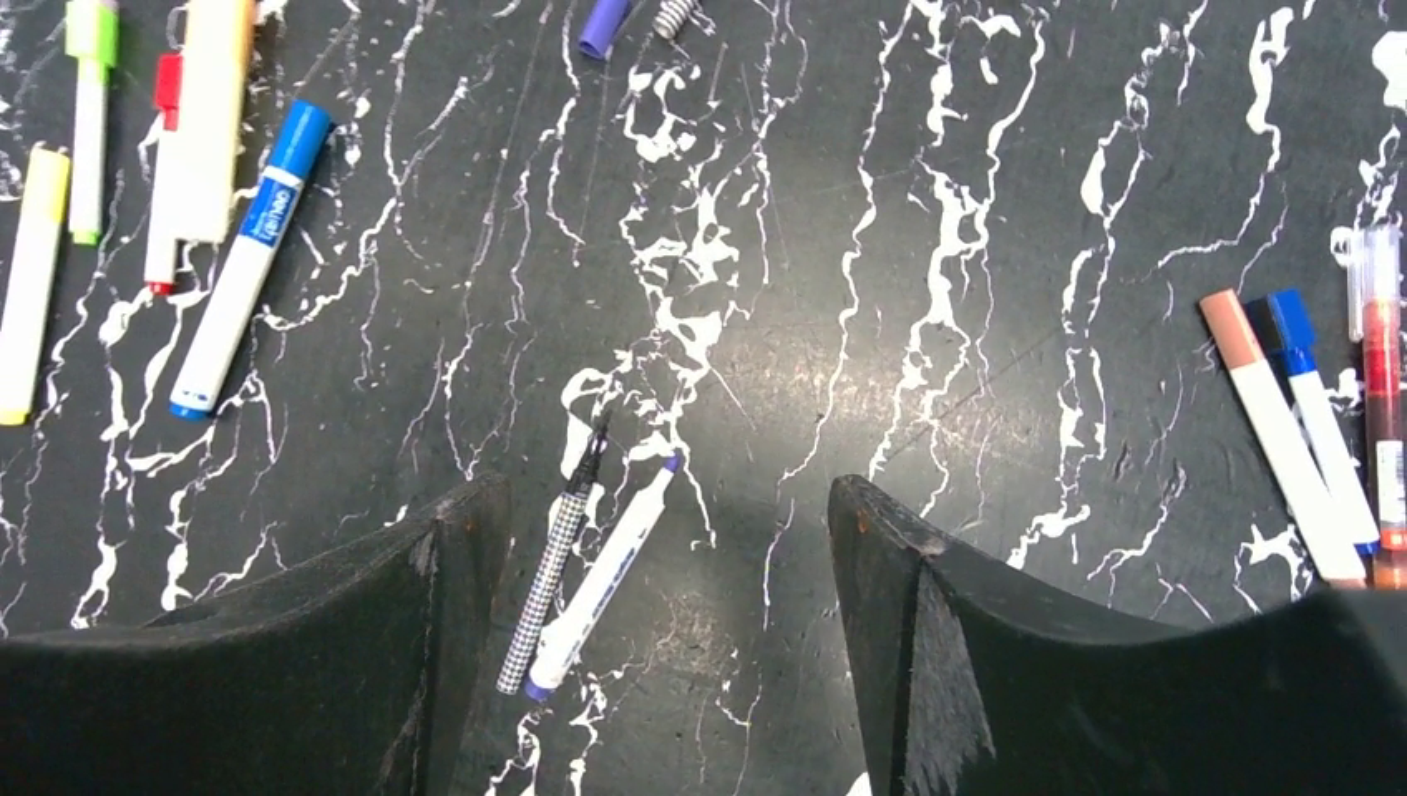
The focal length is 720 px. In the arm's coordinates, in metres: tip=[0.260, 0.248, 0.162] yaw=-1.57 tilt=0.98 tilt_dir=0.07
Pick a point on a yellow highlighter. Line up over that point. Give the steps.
Yellow highlighter: at (45, 178)
Where the gripper would land: (719, 484)
Offset right in the picture ≈ -0.296 m
Offset up in the picture ≈ 0.138 m
Picture right, in the arm's axes = (cos(yaw), sin(yaw)) = (cos(-1.57), sin(-1.57)) = (0.001, -1.000)
Picture up, in the arm's axes = (-sin(yaw), cos(yaw)) = (1.000, 0.001)
Move = offset right * picture right + offset up * picture up = -0.296 * (0.001, -1.000) + 0.138 * (1.000, 0.001) = (0.138, 0.296) m
New position = tip + move = (0.260, 0.248) + (0.138, 0.296) = (0.398, 0.544) m
Length of the move = sqrt(0.138^2 + 0.296^2) = 0.327 m
Lined up before moving (within 0.02 m)? 0.327 >= 0.02, so no
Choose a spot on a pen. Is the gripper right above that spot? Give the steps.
Pen: at (564, 637)
Where the gripper would land: (719, 484)
Offset right in the picture ≈ -0.062 m
Offset up in the picture ≈ -0.060 m
Picture right, in the arm's axes = (cos(yaw), sin(yaw)) = (cos(-1.57), sin(-1.57)) = (0.001, -1.000)
Picture up, in the arm's axes = (-sin(yaw), cos(yaw)) = (1.000, 0.001)
Move = offset right * picture right + offset up * picture up = -0.062 * (0.001, -1.000) + (-0.060) * (1.000, 0.001) = (-0.060, 0.062) m
New position = tip + move = (0.260, 0.248) + (-0.060, 0.062) = (0.200, 0.310) m
Length of the move = sqrt((-0.060)^2 + 0.062^2) = 0.086 m
Lined up (within 0.02 m)? 0.086 >= 0.02, so no
